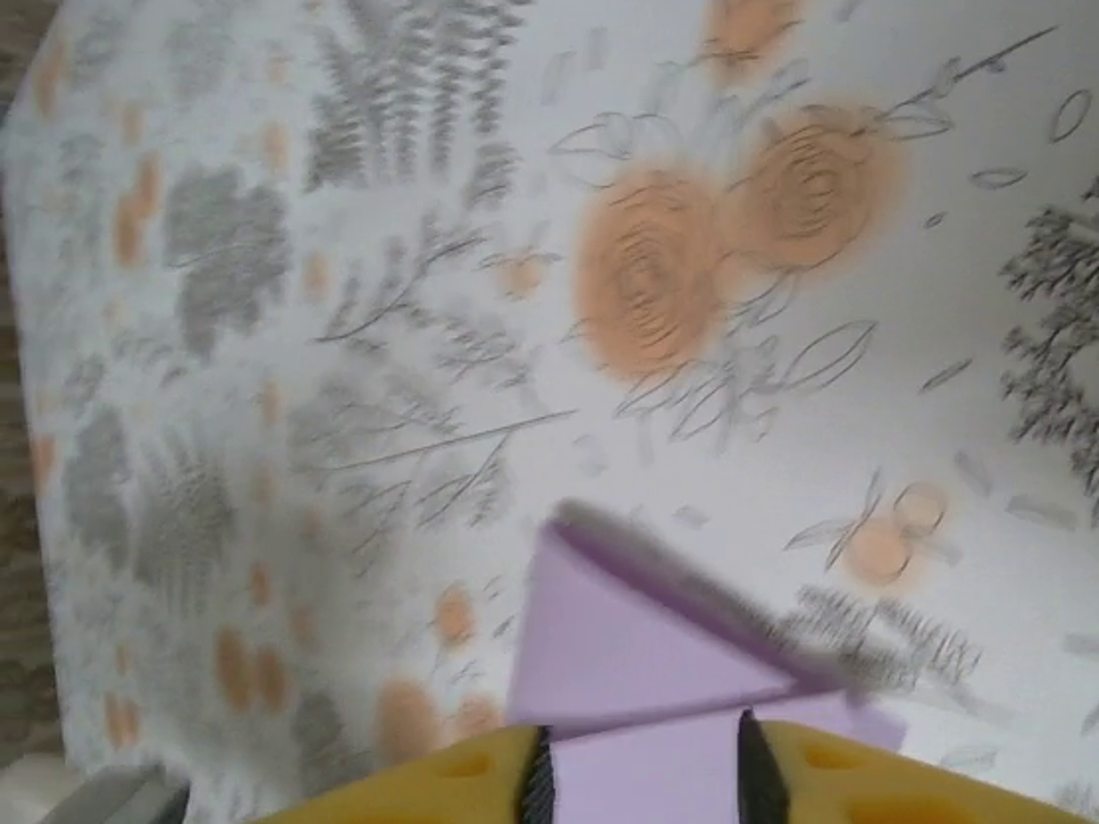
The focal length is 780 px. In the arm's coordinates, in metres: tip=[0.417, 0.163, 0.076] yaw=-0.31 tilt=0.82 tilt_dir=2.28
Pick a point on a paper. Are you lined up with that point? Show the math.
Paper: pixel (633, 653)
Spot straight below the gripper: (882, 642)
Error right in the picture ≈ -0.062 m
Error up in the picture ≈ -0.014 m
Picture right, in the arm's axes = (cos(yaw), sin(yaw)) = (cos(-0.31), sin(-0.31)) = (0.952, -0.305)
Picture up, in the arm's axes = (-sin(yaw), cos(yaw)) = (0.305, 0.952)
Move = error right × picture right + error up × picture up = -0.062 × (0.952, -0.305) + (-0.014) × (0.305, 0.952) = (-0.063, 0.006) m
Target = tip + move = (0.417, 0.163) + (-0.063, 0.006) = (0.354, 0.169) m
Distance to move = √((-0.063)² + 0.006²) = 0.063 m
Lined up (within 0.02 m)? 0.063 ≥ 0.02, so no
